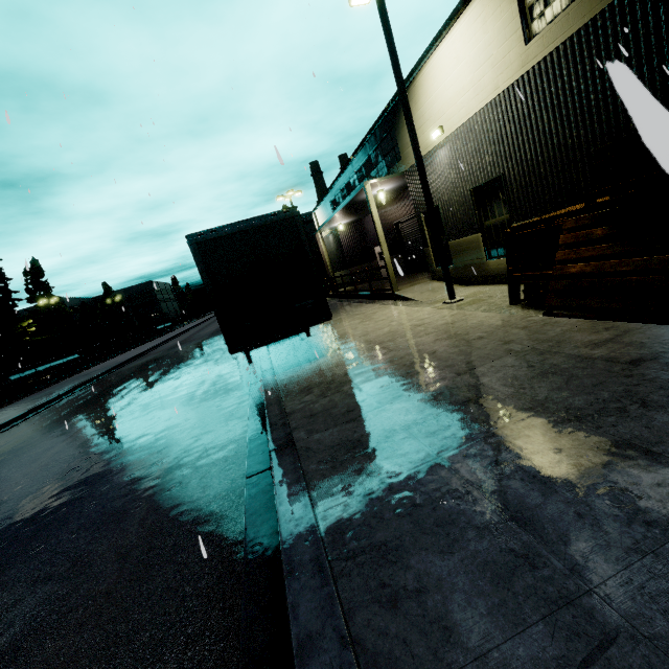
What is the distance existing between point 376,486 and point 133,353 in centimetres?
3815

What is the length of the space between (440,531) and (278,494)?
5.41ft

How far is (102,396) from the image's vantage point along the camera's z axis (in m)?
14.9

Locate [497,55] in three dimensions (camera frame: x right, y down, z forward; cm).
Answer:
(430, -737, 885)

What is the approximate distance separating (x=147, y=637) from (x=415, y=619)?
217 centimetres

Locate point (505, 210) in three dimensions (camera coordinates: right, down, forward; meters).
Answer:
(5.37, -3.89, 10.52)

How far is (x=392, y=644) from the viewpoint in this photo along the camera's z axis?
1.79m

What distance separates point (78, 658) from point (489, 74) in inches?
525

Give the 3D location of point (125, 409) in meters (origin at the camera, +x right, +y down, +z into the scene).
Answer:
(-6.79, 2.44, 10.90)

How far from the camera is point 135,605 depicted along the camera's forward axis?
2.93 m

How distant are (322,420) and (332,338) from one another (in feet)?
18.7

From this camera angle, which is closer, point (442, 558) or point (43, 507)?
point (442, 558)

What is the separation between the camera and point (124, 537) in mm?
3965

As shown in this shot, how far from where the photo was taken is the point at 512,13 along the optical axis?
809 centimetres

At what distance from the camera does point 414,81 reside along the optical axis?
40.2ft

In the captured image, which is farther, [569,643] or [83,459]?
[83,459]

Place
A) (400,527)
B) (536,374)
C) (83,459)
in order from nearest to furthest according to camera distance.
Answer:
(400,527) → (536,374) → (83,459)

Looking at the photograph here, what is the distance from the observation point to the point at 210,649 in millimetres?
2346

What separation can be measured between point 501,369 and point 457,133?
32.4ft

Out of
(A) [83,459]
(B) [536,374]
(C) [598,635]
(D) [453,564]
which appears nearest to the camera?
(C) [598,635]

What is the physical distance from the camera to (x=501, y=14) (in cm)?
837

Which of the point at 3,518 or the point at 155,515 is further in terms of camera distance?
the point at 3,518

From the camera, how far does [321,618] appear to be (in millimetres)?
2020
